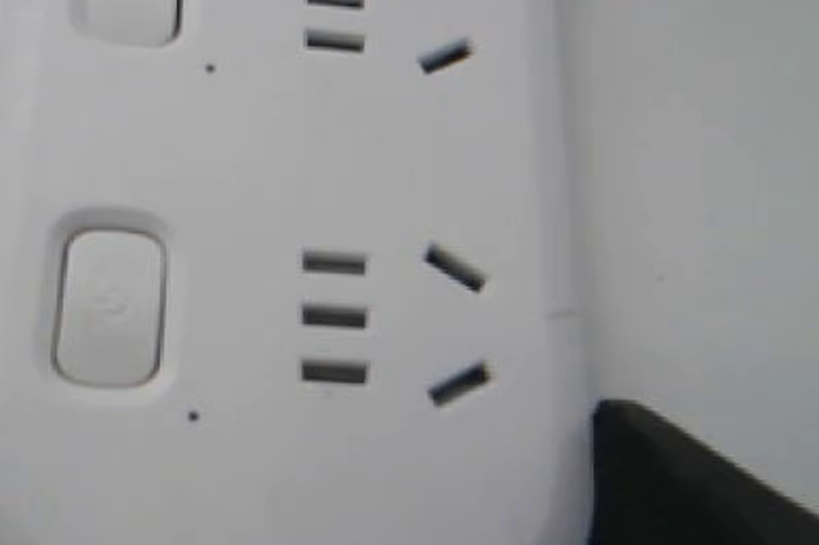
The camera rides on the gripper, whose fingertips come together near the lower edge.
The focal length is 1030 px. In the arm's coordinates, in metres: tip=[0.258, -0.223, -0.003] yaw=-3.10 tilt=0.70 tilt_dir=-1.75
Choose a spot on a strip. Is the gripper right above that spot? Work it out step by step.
Strip: at (264, 506)
Where the gripper would land: (274, 523)
Offset right in the image ≈ -0.004 m
Offset up in the image ≈ 0.001 m
Image right, in the arm's axes = (cos(yaw), sin(yaw)) = (cos(-3.10), sin(-3.10)) = (-0.999, -0.042)
Image up, in the arm's axes = (-sin(yaw), cos(yaw)) = (0.042, -0.999)
Move = offset right * image right + offset up * image up = -0.004 * (-0.999, -0.042) + 0.001 * (0.042, -0.999) = (0.004, -0.001) m
Goal = tip + move = (0.258, -0.223) + (0.004, -0.001) = (0.262, -0.224) m
Length of the move = sqrt(0.004^2 + (-0.001)^2) = 0.004 m
Lined up (within 0.02 m)? 0.004 < 0.02, so yes
